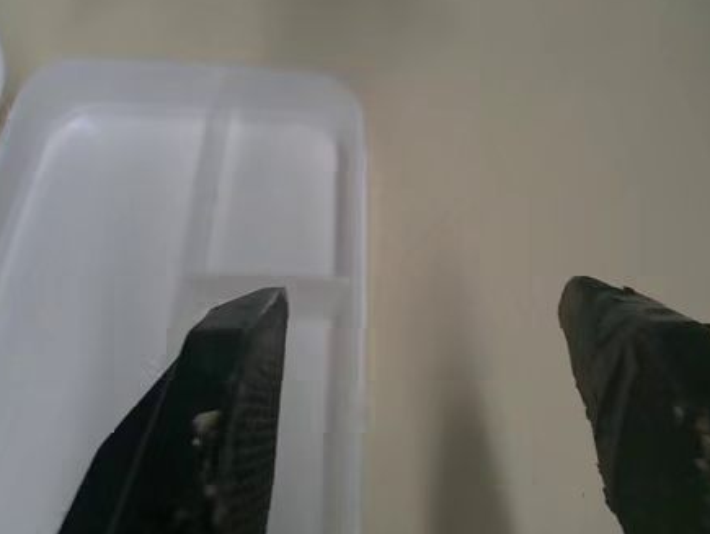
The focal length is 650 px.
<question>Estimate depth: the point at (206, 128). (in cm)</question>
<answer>18.0 centimetres</answer>
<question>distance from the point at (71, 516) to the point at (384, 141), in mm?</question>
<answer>135 millimetres</answer>
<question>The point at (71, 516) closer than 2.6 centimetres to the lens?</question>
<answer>no</answer>
